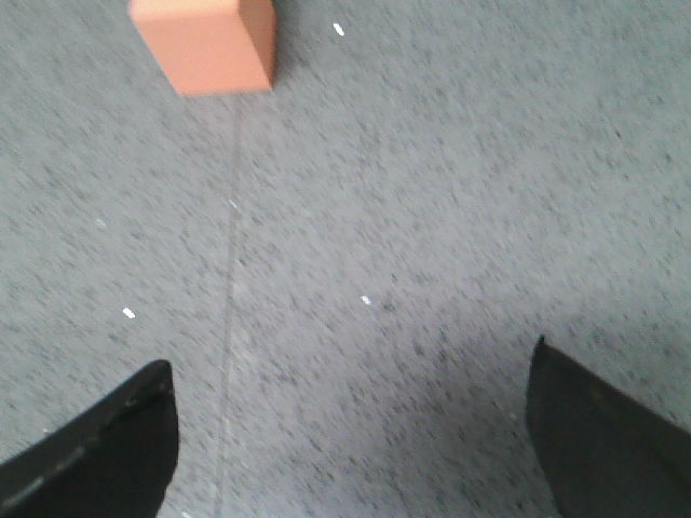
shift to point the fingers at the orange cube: 7.7 cm to the left / 7.1 cm up
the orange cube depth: 29.9 cm
